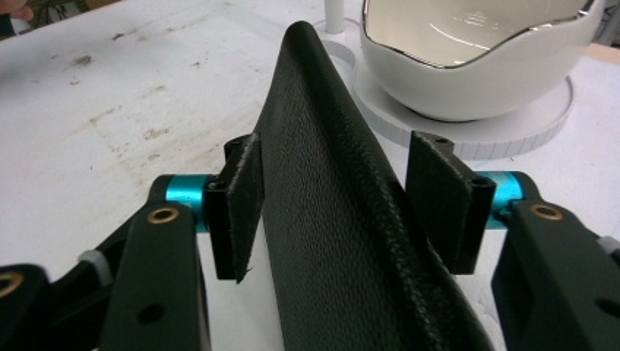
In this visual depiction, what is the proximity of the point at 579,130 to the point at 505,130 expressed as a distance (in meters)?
0.06

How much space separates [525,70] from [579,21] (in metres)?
0.03

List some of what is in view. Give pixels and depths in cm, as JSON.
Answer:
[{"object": "bowl", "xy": [474, 72], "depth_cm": 16.5}, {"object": "case", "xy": [329, 168], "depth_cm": 10.7}]

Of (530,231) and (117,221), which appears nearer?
(530,231)

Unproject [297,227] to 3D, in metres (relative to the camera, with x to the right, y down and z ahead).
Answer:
(-0.005, 0.023, 0.139)

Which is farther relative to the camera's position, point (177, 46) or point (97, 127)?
point (177, 46)

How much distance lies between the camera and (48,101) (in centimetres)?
32.6

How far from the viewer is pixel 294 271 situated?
138mm

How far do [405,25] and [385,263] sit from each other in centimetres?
22.4

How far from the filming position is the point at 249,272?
0.18 meters

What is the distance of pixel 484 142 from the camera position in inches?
8.17

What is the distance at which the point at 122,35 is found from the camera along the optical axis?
0.43 meters

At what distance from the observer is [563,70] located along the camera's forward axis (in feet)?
0.57

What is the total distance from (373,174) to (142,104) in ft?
0.93

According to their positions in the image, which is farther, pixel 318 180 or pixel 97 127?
pixel 97 127

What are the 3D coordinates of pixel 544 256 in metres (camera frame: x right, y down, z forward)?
(0.045, 0.016, 0.061)

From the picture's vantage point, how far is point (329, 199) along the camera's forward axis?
0.10m

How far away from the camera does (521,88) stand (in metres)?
0.17
